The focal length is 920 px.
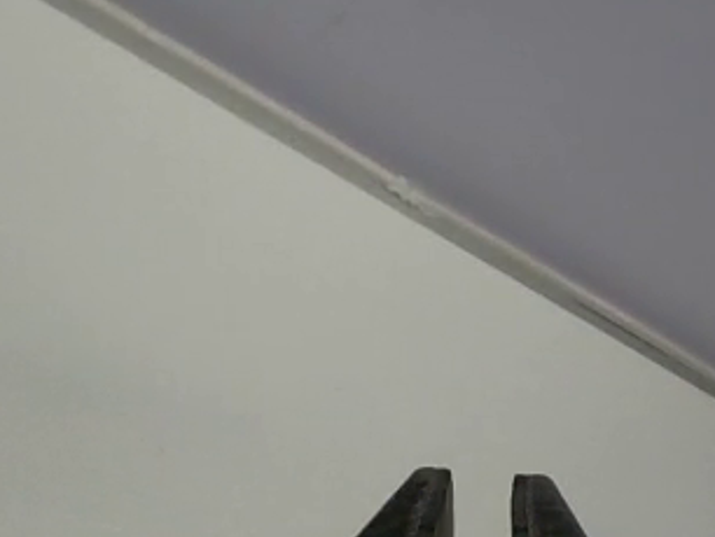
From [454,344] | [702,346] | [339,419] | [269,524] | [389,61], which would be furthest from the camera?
[702,346]

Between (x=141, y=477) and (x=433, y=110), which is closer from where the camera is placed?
(x=141, y=477)

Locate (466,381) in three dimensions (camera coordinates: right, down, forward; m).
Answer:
(0.069, 0.071, 0.575)

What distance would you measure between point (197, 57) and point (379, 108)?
106mm

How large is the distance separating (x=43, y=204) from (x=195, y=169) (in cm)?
8.8

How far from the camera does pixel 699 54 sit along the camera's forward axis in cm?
49.5

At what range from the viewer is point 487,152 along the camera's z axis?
59.1 cm

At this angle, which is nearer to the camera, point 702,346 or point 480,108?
point 480,108

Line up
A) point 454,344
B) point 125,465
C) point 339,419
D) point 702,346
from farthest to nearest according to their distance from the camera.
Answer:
point 702,346
point 454,344
point 339,419
point 125,465

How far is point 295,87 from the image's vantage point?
0.567m

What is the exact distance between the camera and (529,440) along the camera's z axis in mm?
589

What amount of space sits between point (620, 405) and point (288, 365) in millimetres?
294

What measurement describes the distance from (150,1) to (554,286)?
33.2 cm

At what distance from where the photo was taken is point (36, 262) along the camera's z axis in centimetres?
43.8

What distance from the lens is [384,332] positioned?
549 mm

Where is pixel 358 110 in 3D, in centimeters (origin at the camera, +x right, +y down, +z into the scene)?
(0.3, -9.4, 57.7)

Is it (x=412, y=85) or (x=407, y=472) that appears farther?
(x=412, y=85)

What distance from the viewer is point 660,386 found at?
711 mm

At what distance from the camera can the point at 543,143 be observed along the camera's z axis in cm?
57.4

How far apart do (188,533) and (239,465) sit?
0.144 ft

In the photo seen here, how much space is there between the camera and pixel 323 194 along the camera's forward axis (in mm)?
567

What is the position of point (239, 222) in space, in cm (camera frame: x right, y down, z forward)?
(-6.1, -2.3, 51.8)

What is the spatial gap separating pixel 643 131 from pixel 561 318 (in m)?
0.167
